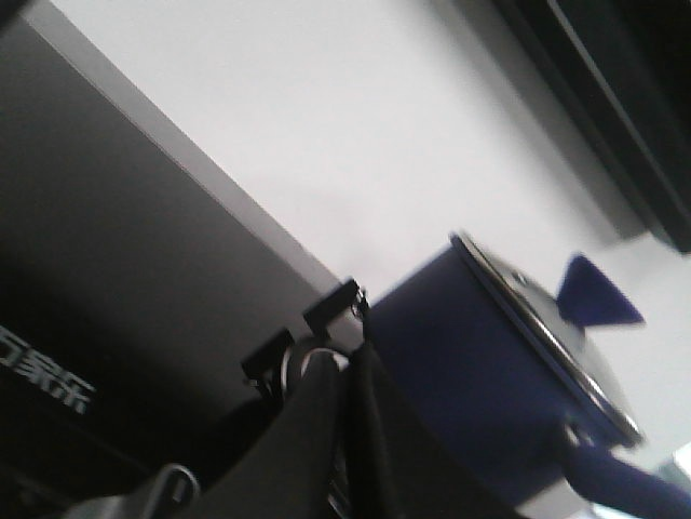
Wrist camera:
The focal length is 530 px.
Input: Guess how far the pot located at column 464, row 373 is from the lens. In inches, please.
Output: 11.1
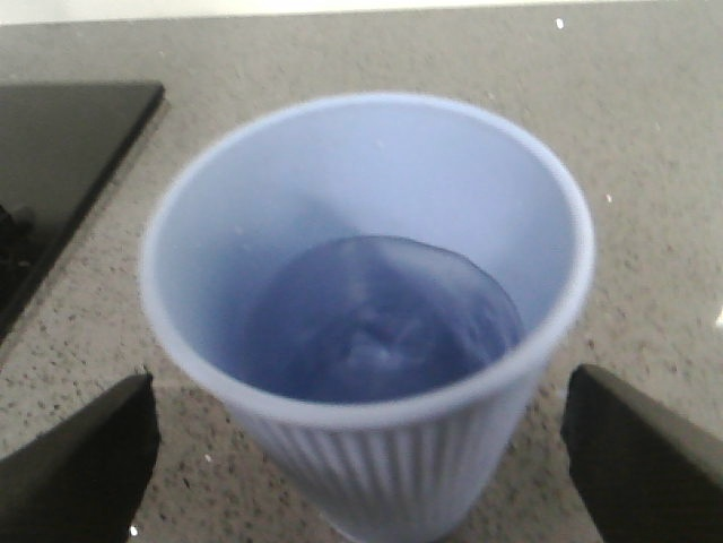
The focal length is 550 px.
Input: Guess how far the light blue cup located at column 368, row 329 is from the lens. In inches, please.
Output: 6.3
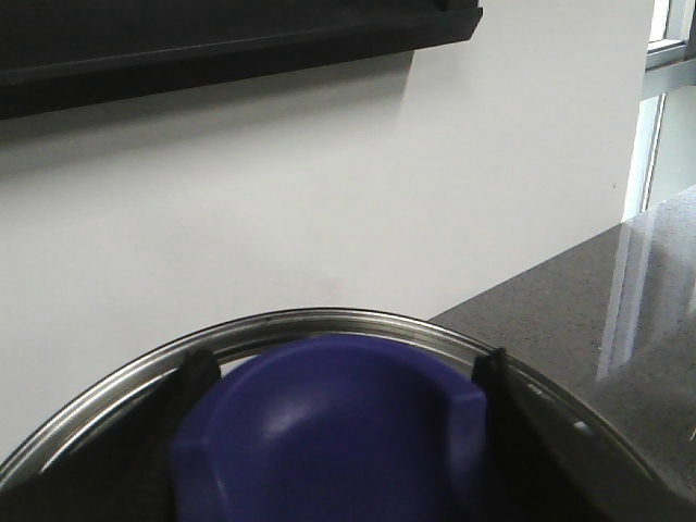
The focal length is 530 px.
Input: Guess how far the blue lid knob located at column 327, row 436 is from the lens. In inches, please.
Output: 3.5
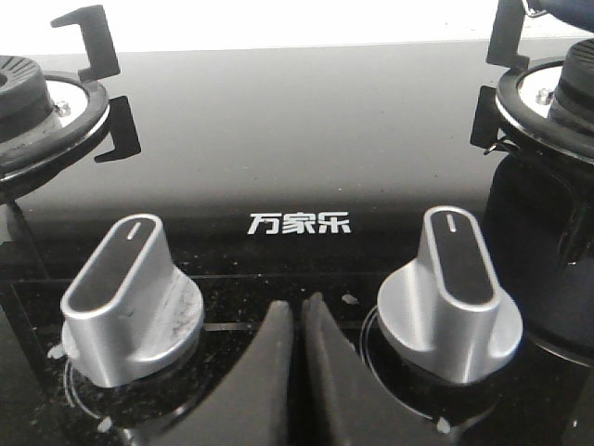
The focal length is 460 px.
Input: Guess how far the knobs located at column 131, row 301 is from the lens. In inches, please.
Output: 5.3
